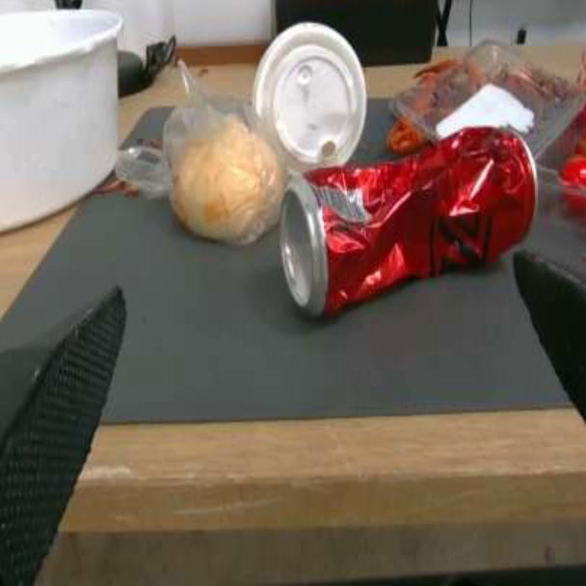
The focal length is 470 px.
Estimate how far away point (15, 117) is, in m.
0.30
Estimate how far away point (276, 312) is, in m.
0.25
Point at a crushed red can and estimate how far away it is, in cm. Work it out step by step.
Pixel: (437, 211)
Endpoints: (282, 253), (536, 183)
Size in the image = sqrt((536 - 282)^2 + (253 - 183)^2) = 263 px
Actual size: about 13.9 cm
Depth = focal length * actual size / size in the image = 470 * 13.9 / 263 = 24.8 cm
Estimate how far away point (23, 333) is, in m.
0.25
